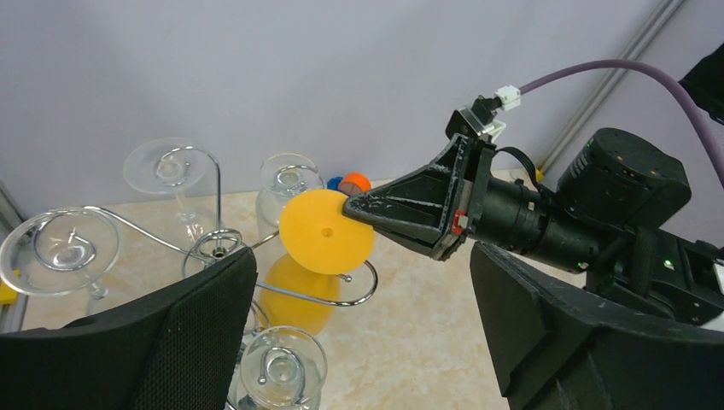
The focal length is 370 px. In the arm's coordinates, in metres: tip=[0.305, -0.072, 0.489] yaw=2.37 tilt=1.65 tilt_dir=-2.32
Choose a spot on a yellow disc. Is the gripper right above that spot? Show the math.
Yellow disc: at (328, 241)
Spot straight below the gripper: (323, 380)
Error right in the image ≈ -0.009 m
Error up in the image ≈ 0.088 m
Image right, in the arm's axes = (cos(yaw), sin(yaw)) = (cos(2.37), sin(2.37)) = (-0.717, 0.697)
Image up, in the arm's axes = (-sin(yaw), cos(yaw)) = (-0.697, -0.717)
Move = error right · image right + error up · image up = -0.009 · (-0.717, 0.697) + 0.088 · (-0.697, -0.717) = (-0.055, -0.069) m
Target = tip + move = (0.305, -0.072) + (-0.055, -0.069) = (0.250, -0.141) m
Length of the move = √((-0.055)² + (-0.069)²) = 0.088 m
Lined up (within 0.02 m)? 0.088 ≥ 0.02, so no
